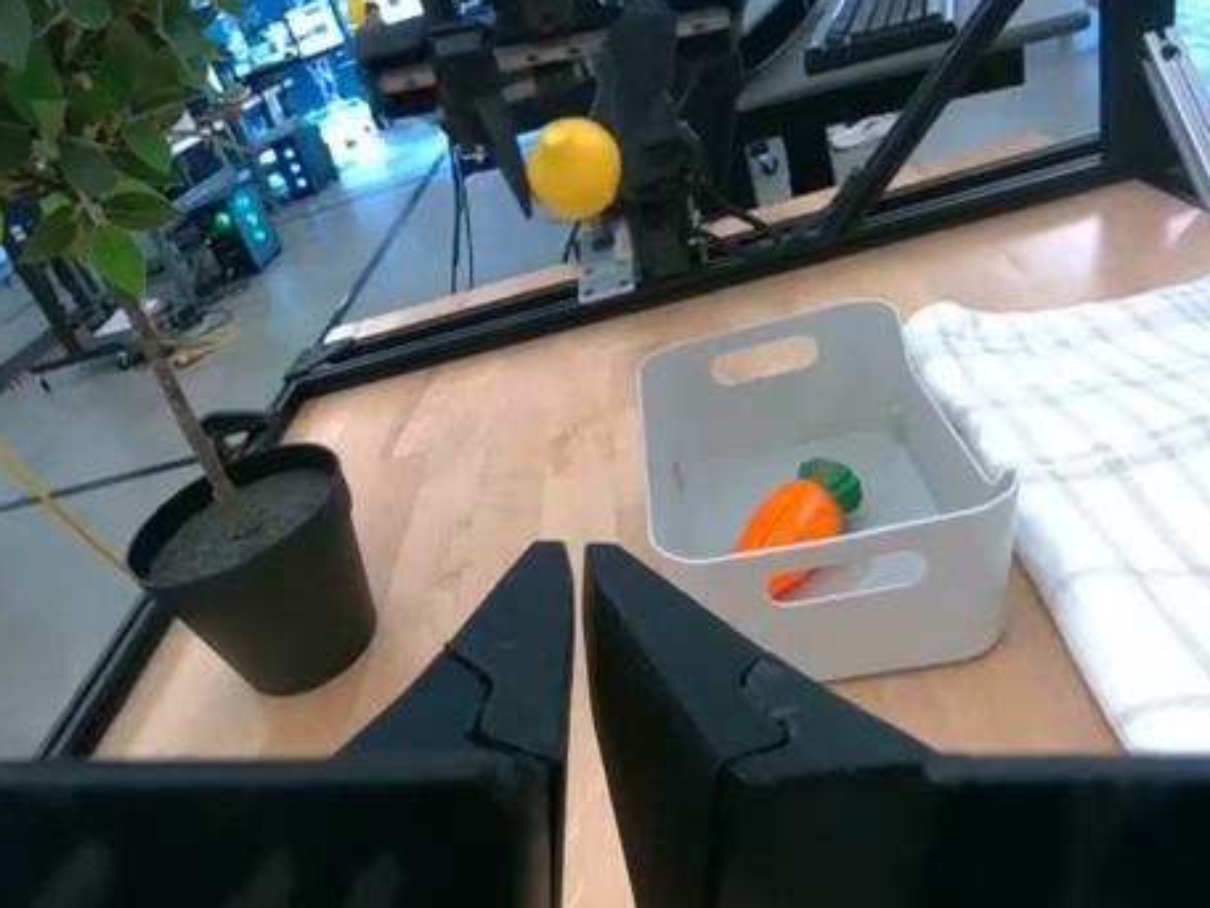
To keep a tool well away from the carrot, on which side of the small round yellow fruit at [577, 152] should it wait, right or left in the image?
A. right
B. left

B

If this shot were displayed unmirrored, unlike a selfie preview, is the carrot on the left or right of the small round yellow fruit at [577, 152]?
A. left
B. right

B

With a gradient filter shading the upper part of the frame, which of the small round yellow fruit at [577, 152] or the carrot receives heavier shading?
A. the small round yellow fruit
B. the carrot

A

